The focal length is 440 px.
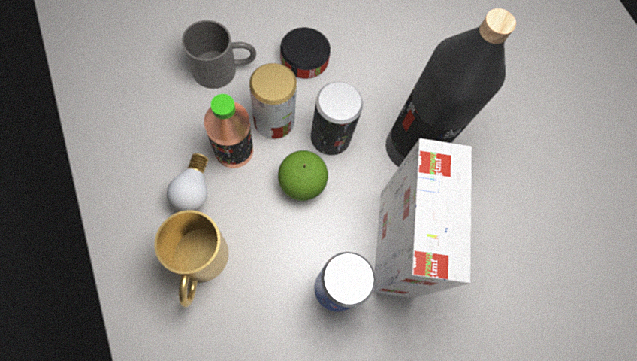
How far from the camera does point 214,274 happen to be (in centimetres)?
60.9

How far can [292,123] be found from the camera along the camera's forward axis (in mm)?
692

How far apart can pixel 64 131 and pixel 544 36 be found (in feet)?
2.816

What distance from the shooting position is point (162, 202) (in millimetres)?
658

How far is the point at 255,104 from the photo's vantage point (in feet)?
2.028

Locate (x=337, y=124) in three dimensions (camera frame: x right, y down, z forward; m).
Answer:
(0.026, -0.077, 0.598)

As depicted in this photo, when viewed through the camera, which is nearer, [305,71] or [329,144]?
[329,144]

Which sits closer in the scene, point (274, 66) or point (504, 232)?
point (274, 66)

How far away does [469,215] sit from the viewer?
47.4cm

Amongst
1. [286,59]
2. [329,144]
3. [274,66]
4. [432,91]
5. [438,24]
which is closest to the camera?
[432,91]

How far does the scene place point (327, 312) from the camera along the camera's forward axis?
0.626 metres

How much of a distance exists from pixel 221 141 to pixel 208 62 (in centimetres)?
14.6

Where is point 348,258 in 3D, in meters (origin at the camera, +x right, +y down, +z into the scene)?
(0.037, 0.095, 0.531)

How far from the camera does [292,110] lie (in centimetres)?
64.5

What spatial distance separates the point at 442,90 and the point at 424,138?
10.8 centimetres

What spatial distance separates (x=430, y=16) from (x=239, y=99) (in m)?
0.392

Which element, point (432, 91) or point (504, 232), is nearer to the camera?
point (432, 91)

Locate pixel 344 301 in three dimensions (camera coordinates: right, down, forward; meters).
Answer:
(0.031, 0.143, 0.514)

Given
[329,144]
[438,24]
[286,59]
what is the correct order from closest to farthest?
[329,144], [286,59], [438,24]

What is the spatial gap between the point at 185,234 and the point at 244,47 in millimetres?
301

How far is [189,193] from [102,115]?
222 mm

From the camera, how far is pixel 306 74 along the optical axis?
73.3cm

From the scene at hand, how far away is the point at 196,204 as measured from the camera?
622mm
